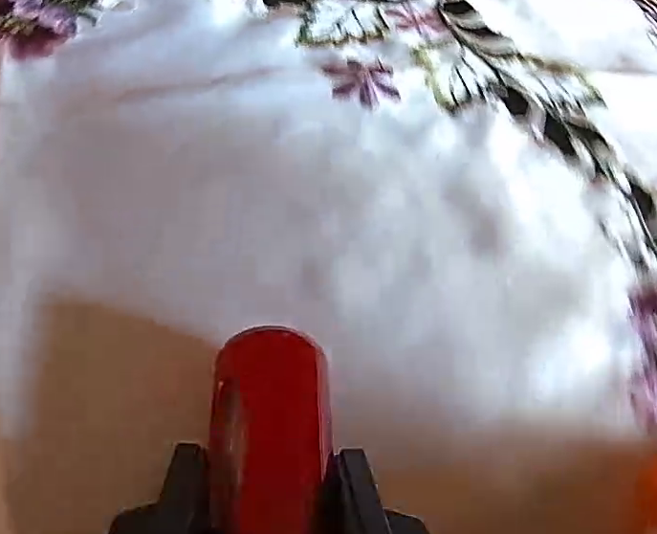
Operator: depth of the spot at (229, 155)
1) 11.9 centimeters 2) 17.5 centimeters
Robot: 2
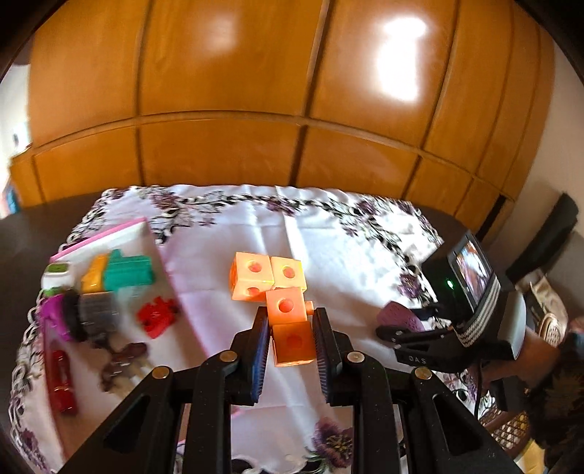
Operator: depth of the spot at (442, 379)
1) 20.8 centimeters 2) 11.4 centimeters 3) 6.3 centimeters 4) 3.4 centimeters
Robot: 1
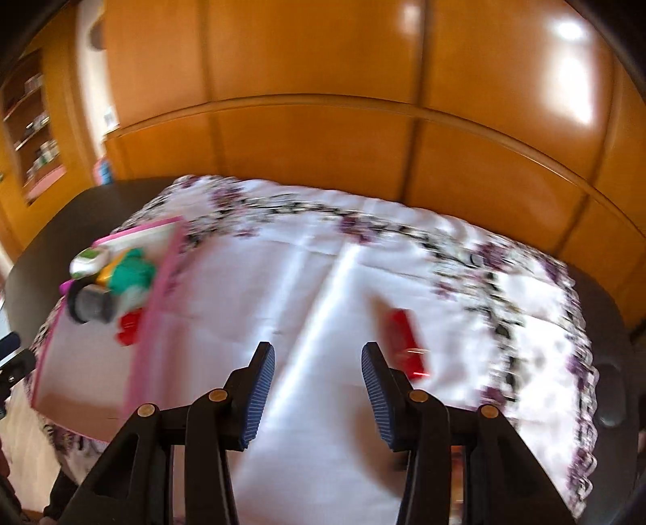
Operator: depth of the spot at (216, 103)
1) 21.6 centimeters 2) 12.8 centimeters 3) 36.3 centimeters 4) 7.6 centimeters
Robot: 3
